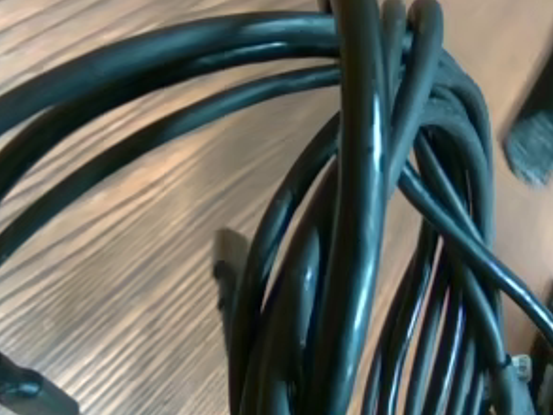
### Guess how far the point at <151, 236> is from the lens.
23.6 cm.

### Distance of the point at <316, 393> from the lens?
6.9 cm.

### Find the depth of the point at <529, 48>.
62.1 cm.

### The point at <412, 234> — depth?
38.2 cm.

### Estimate the camera's range to the point at <150, 306>.
23.0 cm.

### What's the depth of the point at <157, 229> in this frame?
23.8 cm.

